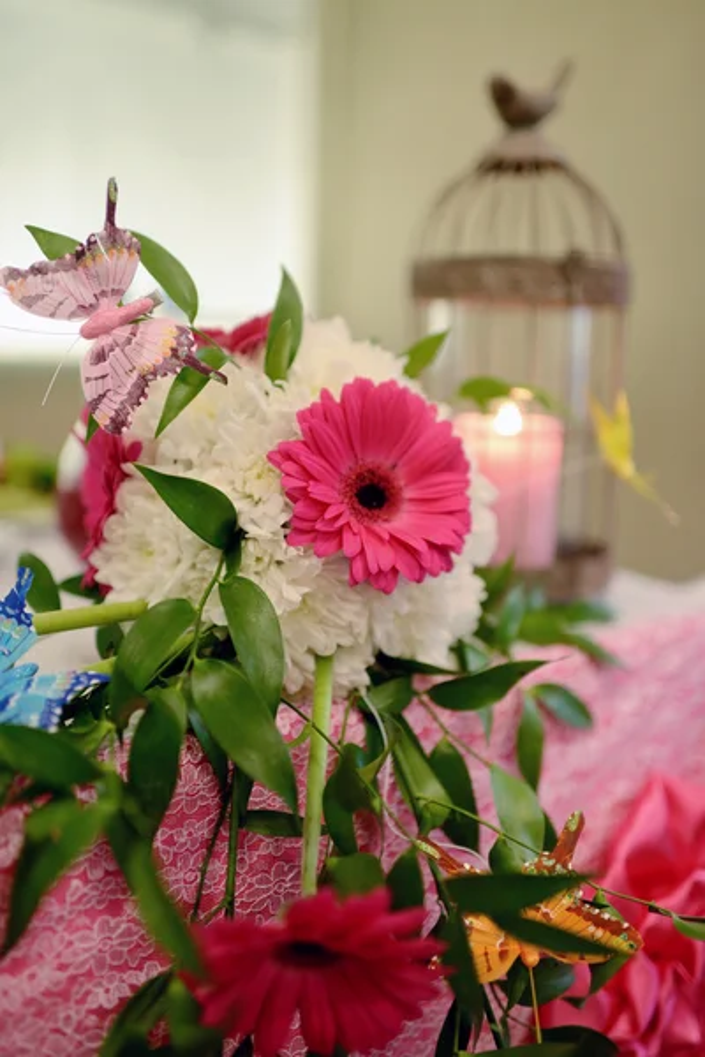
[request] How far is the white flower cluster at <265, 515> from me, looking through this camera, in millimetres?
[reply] 691 millimetres
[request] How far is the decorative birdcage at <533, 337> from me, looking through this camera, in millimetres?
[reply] 1201 millimetres
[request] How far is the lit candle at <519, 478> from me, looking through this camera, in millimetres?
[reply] 1039 millimetres
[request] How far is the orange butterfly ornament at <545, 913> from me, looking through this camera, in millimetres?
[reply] 655 millimetres
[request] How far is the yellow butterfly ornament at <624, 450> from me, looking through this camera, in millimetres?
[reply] 992 millimetres
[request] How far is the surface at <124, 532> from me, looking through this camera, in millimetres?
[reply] 726 millimetres
